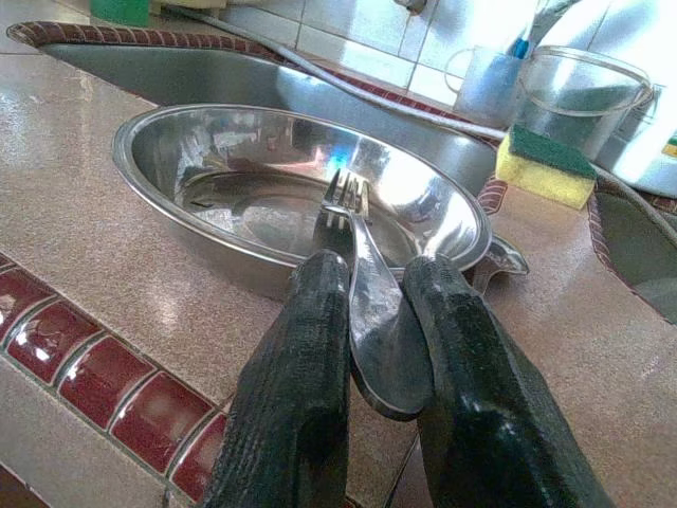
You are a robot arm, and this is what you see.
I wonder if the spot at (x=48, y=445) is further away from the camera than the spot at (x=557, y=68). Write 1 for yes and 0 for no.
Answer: 0
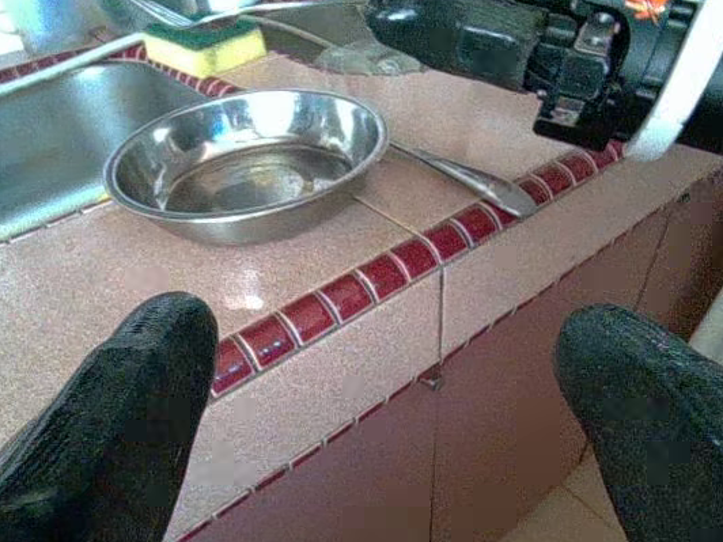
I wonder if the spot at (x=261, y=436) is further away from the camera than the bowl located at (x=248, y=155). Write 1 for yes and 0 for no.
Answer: 0
